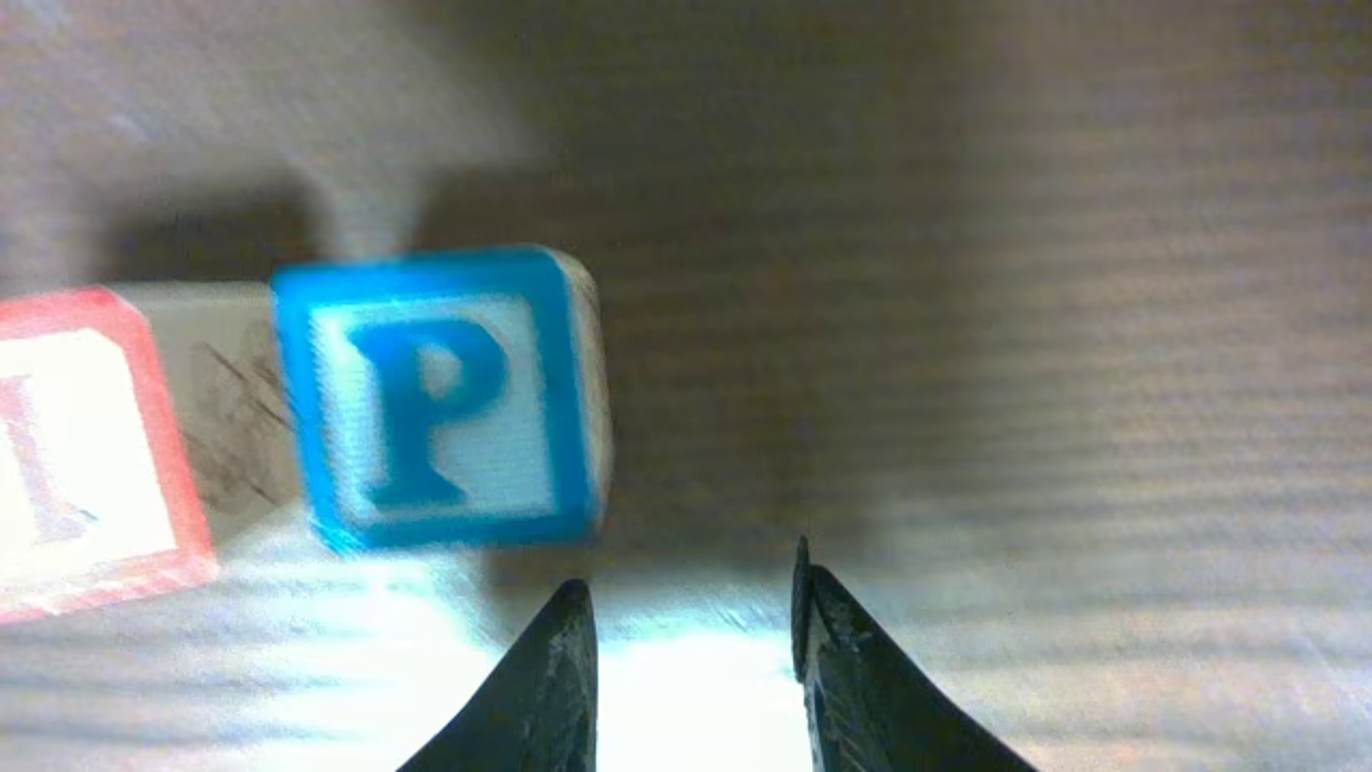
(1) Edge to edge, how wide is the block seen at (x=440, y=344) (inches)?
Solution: 1.2 inches.
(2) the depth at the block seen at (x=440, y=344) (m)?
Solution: 0.070 meters.
